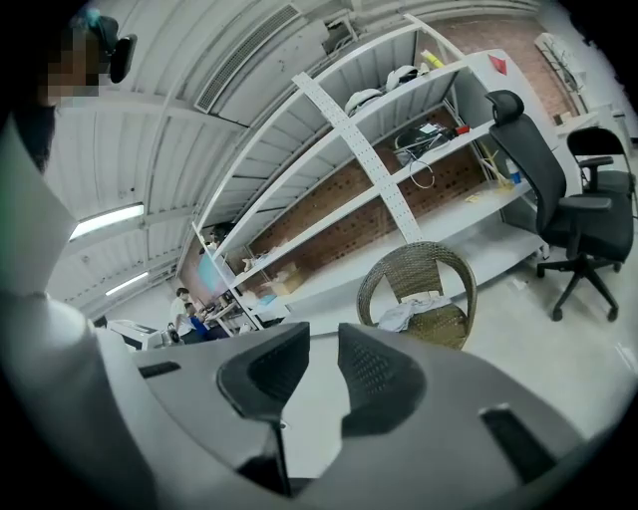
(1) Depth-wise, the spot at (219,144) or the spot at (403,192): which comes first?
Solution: the spot at (403,192)
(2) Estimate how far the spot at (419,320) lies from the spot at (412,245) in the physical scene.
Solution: 37.3cm
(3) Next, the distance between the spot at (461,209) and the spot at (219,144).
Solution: 294.4cm
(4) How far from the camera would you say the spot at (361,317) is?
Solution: 70.0cm
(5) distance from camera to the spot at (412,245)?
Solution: 70.2cm
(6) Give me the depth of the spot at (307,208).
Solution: 168.4cm
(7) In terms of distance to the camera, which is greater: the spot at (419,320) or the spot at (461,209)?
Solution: the spot at (461,209)
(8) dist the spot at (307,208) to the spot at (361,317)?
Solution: 133.8cm
